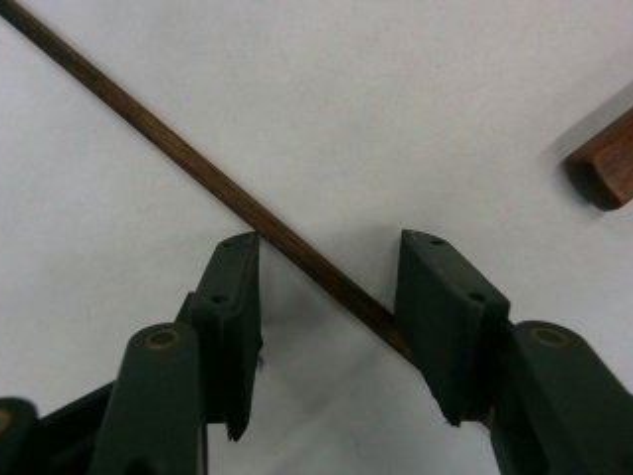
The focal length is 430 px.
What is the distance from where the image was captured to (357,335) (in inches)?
4.33

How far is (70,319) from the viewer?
105 millimetres

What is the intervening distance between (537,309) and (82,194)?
0.389 ft

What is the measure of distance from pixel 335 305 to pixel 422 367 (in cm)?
3.1

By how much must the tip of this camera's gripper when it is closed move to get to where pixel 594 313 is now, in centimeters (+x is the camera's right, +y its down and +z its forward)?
(6.7, 1.3, 0.1)

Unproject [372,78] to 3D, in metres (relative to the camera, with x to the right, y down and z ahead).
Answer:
(0.014, -0.039, 0.105)

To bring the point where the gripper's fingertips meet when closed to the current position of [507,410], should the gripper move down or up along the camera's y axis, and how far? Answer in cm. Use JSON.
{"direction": "down", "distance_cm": 2.0}

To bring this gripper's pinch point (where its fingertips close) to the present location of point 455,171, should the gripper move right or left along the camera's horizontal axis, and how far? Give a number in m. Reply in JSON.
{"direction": "right", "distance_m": 0.030}

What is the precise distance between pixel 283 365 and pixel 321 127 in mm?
61

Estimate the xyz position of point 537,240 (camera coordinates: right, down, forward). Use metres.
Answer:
(0.056, 0.001, 0.111)

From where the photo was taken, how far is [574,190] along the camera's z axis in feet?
0.364

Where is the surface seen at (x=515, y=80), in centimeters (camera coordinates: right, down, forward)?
(4.9, -3.9, 10.8)

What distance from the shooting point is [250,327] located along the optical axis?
0.075 meters

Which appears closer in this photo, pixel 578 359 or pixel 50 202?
pixel 578 359

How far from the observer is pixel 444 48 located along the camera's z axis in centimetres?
10.6

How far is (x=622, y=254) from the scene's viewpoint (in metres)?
0.113

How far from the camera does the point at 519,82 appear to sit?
0.108m

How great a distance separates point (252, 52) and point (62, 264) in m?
0.071

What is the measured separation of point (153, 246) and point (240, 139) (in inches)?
1.35

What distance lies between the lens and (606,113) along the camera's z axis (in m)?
0.110

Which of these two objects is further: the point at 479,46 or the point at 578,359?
the point at 479,46

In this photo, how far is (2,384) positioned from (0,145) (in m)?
0.061

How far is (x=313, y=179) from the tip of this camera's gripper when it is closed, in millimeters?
23

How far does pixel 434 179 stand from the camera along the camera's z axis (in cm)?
10.8
